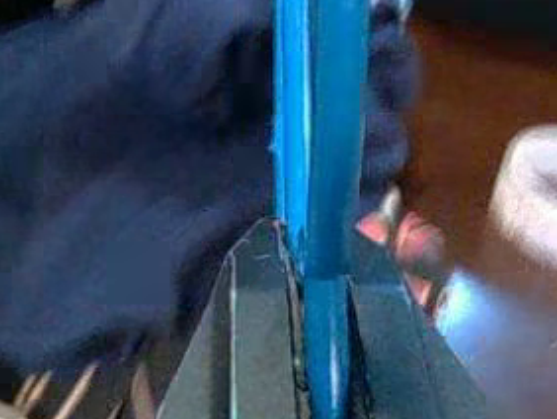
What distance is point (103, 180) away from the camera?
291 millimetres

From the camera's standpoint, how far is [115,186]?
0.291 metres

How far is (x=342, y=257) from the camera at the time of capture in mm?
76

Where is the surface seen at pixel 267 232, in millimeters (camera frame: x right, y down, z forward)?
(-2, 3, 98)

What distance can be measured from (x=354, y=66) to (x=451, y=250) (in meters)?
0.352

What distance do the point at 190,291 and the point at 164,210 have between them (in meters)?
0.031

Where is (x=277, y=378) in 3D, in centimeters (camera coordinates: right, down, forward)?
(0.0, 1.6, 7.7)

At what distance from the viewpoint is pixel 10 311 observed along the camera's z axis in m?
0.268

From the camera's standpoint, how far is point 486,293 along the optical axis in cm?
37.8

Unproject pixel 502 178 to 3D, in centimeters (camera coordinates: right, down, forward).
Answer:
(12.5, -1.8, 45.5)

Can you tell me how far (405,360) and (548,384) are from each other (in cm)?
28.0

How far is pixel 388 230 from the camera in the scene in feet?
1.198

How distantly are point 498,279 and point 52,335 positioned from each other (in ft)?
0.712

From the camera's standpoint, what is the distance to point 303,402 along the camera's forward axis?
77 mm

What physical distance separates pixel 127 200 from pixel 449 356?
22.1 centimetres

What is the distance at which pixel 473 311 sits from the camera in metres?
0.367

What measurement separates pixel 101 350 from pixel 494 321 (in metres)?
0.182

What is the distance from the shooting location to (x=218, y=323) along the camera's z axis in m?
0.086
